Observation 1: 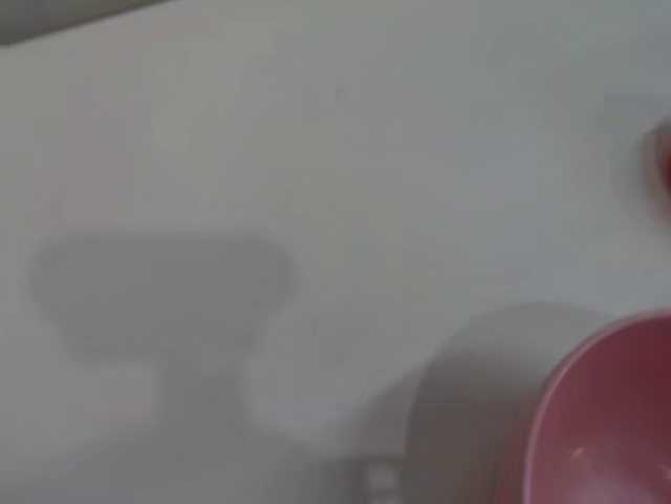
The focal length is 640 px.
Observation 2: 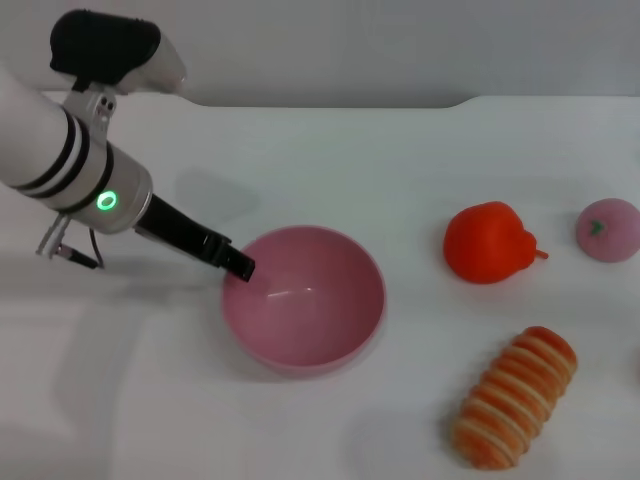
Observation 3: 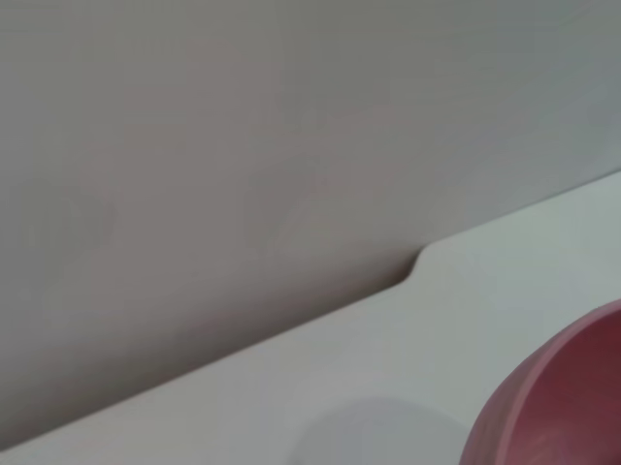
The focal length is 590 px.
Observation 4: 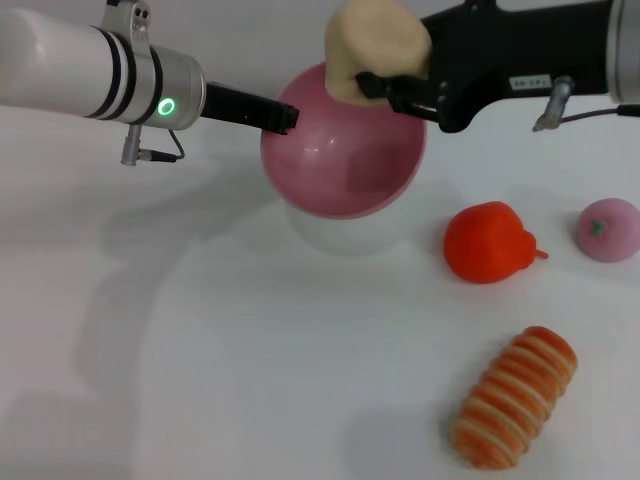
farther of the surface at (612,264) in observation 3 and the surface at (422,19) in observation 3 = the surface at (612,264) in observation 3
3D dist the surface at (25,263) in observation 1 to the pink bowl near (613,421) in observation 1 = 23.5 cm
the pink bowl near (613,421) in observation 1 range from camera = 24.6 cm
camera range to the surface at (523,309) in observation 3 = 44.1 cm
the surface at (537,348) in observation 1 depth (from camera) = 27.8 cm
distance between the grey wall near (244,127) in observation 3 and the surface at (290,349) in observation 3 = 15.6 cm
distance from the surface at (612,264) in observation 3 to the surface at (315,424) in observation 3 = 31.6 cm
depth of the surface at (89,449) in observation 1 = 23.0 cm
